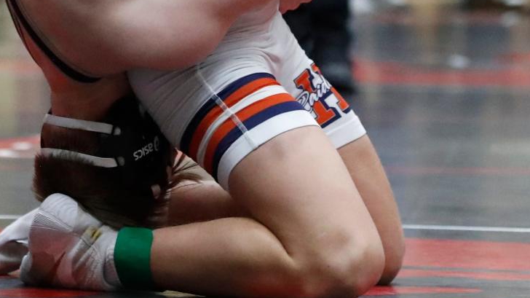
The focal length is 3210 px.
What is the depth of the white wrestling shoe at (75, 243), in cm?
410.9
